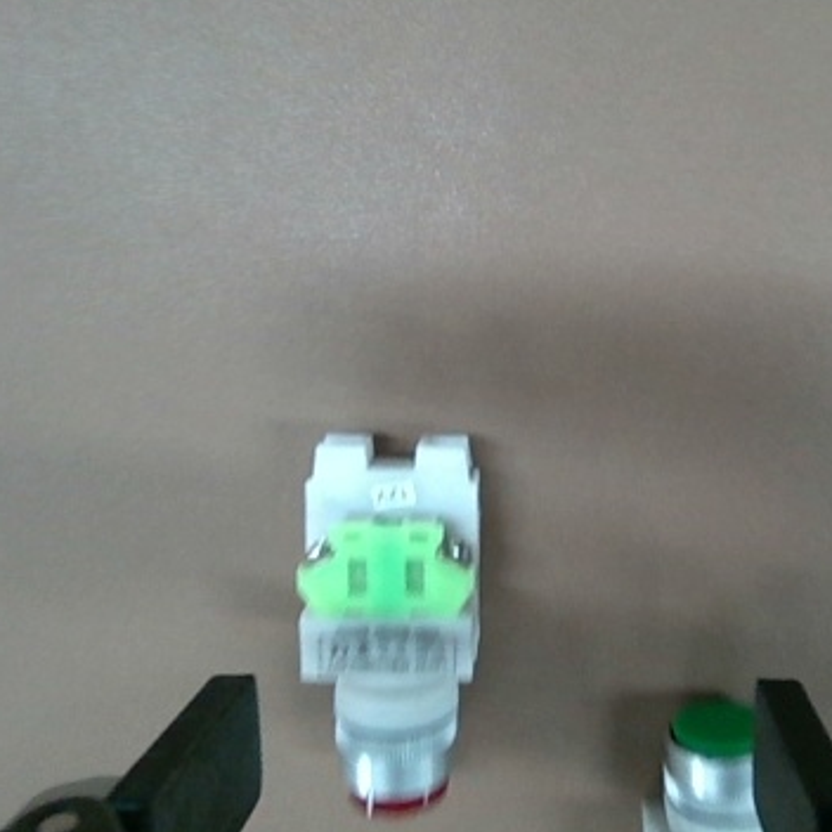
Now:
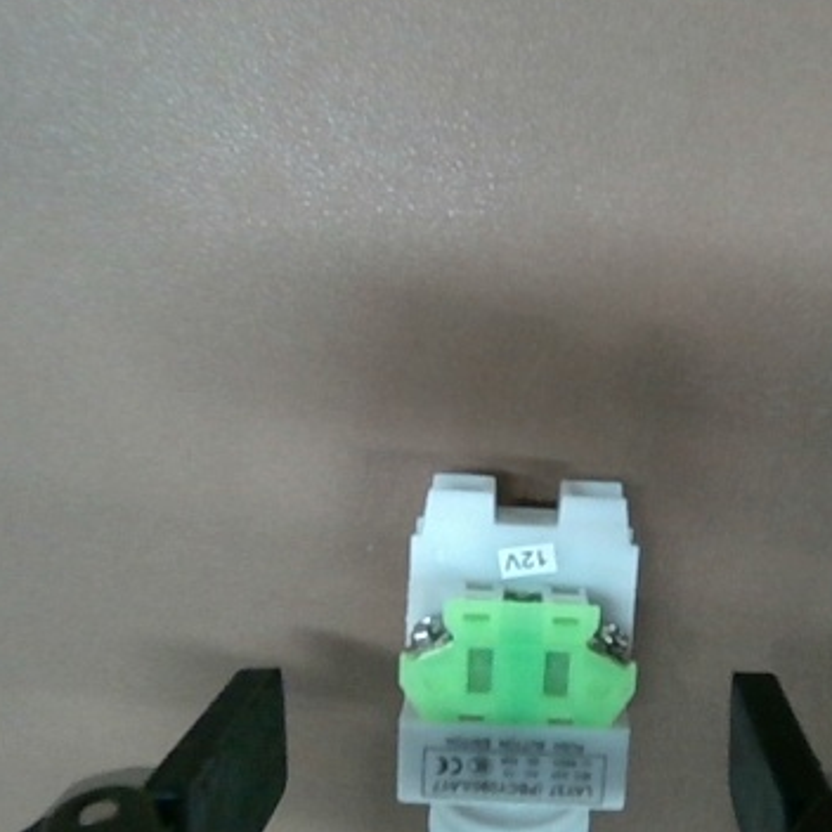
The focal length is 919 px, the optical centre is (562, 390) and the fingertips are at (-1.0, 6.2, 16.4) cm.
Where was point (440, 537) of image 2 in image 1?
[328, 480]
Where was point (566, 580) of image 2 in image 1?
[422, 509]
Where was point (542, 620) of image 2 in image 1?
[401, 538]
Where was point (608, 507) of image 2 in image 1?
[455, 454]
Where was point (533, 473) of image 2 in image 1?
[407, 432]
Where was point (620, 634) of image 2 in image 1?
[464, 547]
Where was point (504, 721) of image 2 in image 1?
[377, 615]
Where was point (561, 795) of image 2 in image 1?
[423, 670]
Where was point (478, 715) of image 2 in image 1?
[358, 610]
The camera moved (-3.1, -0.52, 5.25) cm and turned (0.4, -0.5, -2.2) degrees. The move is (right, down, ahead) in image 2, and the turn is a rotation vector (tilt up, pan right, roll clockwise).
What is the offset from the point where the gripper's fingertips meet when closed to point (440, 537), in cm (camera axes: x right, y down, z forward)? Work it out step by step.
Same point in image 1: (328, 480)
Lens distortion: small
Corrected for the turn = (328, 480) rotated by (-0.4, 0.5, 2.2) degrees = (333, 477)
Parallax in x = 333 − 440 = -107 px
Pixels from centre = 333 − 562 = -229 px
Depth = (focal length × move right − pixels from centre × move ahead) ÷ parallax = (919 × (-3.1) − (-229) × 5.25) ÷ (-107) = (-2848.9 − (-1202.25)) ÷ (-107) = -1646.65 ÷ (-107) = 15.4 cm
Right of the camera = (x − centre x) × depth ÷ focal length = (440 − 562) × 15.4 ÷ 919 = -2.0 cm
Down from the camera = (y − centre y) × depth ÷ focal length = (537 − 390) × 15.4 ÷ 919 = 2.5 cm
Offset = (right, down, depth) − fingertips = (-2.0, 2.5, 15.4) − (-1.0, 6.2, 16.4) = (-1.0, -3.7, -1.0) cm
Between the fingers? no
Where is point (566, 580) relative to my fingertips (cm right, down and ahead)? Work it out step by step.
Same point in image 1: (422, 509)
Lens distortion: small
Corrected for the turn = (422, 509) rotated by (-0.4, 0.5, 2.2) degrees = (425, 510)
Parallax in x = 425 − 566 = -141 px
Pixels from centre = 425 − 562 = -137 px
Depth = (focal length × move right − pixels from centre × move ahead) ÷ parallax = (919 × (-3.1) − (-137) × 5.25) ÷ (-141) = (-2848.9 − (-719.25)) ÷ (-141) = -2129.65 ÷ (-141) = 15.1 cm
Right of the camera = (x − centre x) × depth ÷ focal length = (566 − 562) × 15.1 ÷ 919 = 0.1 cm
Down from the camera = (y − centre y) × depth ÷ focal length = (580 − 390) × 15.1 ÷ 919 = 3.1 cm
Offset = (right, down, depth) − fingertips = (0.1, 3.1, 15.1) − (-1.0, 6.2, 16.4) = (1.1, -3.1, -1.3) cm
Between the fingers? no
